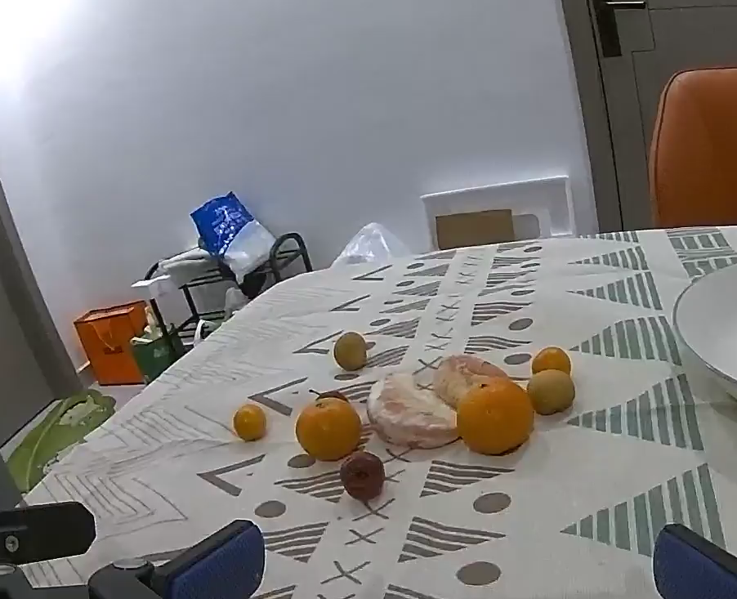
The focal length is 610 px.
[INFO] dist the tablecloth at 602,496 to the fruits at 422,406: 5.1 inches
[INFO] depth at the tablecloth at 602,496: 10.3 inches
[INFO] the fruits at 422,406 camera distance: 14.2 inches
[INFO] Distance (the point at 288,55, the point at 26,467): 72.4 inches
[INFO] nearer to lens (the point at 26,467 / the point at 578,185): the point at 578,185
